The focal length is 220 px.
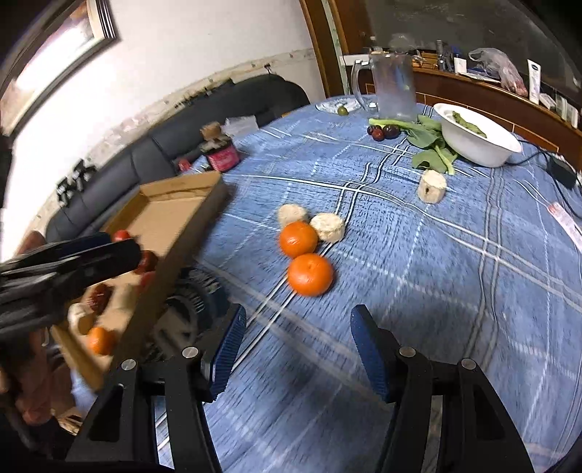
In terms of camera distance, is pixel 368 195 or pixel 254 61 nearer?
pixel 368 195

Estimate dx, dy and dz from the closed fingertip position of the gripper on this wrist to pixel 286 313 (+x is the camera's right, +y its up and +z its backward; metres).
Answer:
(-0.009, -0.011, -0.037)

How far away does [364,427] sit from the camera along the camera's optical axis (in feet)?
0.33

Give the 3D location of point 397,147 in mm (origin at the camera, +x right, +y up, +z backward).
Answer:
(155, 158, -294)

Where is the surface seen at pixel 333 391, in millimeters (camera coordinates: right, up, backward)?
(23, -89, -120)

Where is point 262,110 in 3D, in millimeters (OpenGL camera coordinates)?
(-191, 787, -1070)

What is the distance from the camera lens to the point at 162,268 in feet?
0.63

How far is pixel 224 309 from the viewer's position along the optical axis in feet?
0.59

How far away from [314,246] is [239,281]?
74 millimetres

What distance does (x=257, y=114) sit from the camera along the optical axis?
1.06 m

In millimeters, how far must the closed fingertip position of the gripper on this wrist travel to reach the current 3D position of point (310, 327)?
33

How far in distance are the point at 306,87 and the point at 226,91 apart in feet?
2.06

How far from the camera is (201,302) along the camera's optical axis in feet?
0.63

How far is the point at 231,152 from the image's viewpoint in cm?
35.3

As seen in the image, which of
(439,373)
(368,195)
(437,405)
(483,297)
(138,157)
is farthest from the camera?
(138,157)

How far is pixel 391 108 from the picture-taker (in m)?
0.32

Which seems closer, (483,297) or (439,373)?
(439,373)

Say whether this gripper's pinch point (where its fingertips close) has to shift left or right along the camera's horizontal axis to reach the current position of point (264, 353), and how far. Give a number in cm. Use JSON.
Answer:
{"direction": "left", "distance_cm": 2.4}

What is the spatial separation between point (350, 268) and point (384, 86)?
1.145 ft

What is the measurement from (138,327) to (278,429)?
152 mm

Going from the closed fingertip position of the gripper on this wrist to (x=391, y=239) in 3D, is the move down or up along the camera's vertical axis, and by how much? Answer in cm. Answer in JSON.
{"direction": "up", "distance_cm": 4.6}

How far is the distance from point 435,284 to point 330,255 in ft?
0.30

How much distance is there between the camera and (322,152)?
12.82 inches

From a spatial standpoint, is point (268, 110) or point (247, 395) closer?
point (247, 395)

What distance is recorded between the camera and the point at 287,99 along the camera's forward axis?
1.10 meters

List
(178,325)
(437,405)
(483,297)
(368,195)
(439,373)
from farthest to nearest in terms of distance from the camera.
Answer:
(368,195)
(178,325)
(483,297)
(437,405)
(439,373)

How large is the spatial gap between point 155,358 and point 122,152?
1.23m
